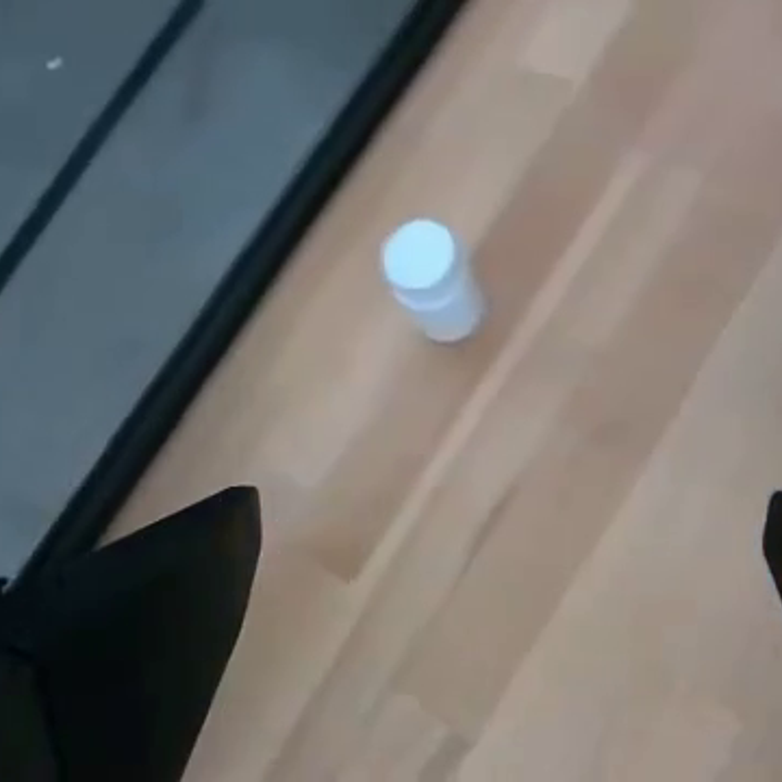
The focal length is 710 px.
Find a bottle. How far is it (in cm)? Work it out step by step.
Pixel: (426, 268)
Opposite edges: (399, 299), (469, 264)
Apparent size = √((469 − 399)² + (299 − 264)²) = 78 px
True size ≈ 3.9 cm
Distance = focal length × true size ÷ apparent size = 710 × 3.9 ÷ 78 = 35.5 cm
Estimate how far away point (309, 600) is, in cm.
37.6
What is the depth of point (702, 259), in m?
0.376
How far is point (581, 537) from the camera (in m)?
0.351
